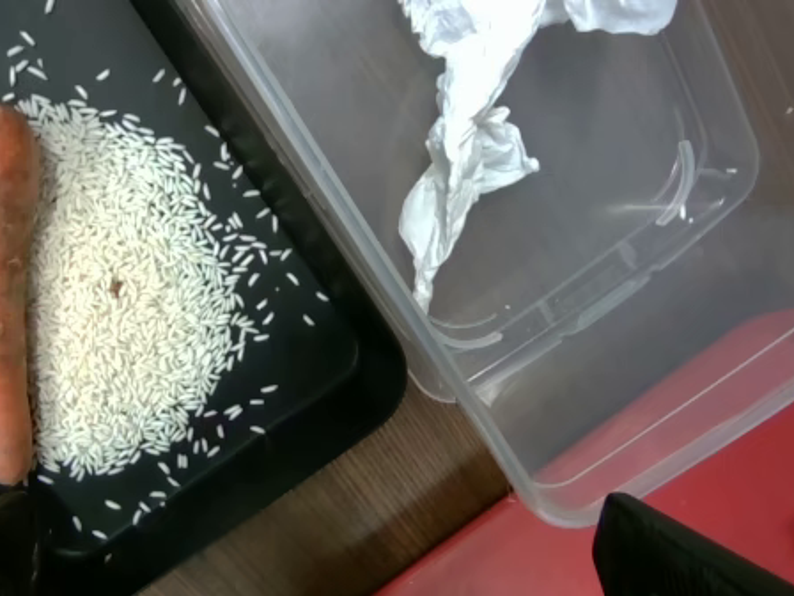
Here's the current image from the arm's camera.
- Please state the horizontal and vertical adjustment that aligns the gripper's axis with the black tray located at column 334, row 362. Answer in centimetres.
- To line the gripper up with the black tray located at column 334, row 362 in its own frame, it should move 0.6 centimetres right and 5.7 centimetres down.
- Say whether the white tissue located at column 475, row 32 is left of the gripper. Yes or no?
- No
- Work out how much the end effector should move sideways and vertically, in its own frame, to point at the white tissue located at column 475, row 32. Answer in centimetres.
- The in-plane displacement from the gripper axis to the white tissue located at column 475, row 32 amounts to 5.5 centimetres right and 7.4 centimetres up.
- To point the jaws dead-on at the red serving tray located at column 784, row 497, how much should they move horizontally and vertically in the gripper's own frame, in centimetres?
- The gripper should go 25.2 centimetres right and 15.0 centimetres down.
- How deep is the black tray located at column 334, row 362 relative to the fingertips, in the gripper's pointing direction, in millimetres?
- It's 151 millimetres.
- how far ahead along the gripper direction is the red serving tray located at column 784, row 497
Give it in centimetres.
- About 16.5 centimetres.
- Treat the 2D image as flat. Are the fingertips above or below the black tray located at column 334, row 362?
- The fingertips appear below the black tray located at column 334, row 362 in the 2D image.
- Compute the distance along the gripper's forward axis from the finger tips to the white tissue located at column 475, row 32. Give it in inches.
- The white tissue located at column 475, row 32: 6.2 inches.
